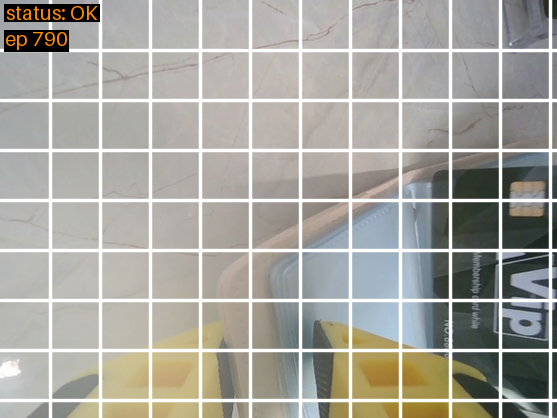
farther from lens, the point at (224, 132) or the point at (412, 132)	The point at (412, 132).
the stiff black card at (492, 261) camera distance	4 in.
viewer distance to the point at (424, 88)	5 in.
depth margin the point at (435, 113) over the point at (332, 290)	1 in.
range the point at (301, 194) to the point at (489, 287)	3 in.
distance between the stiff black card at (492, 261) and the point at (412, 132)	2 in.
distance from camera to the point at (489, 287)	4 in.
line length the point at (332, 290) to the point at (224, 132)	2 in.
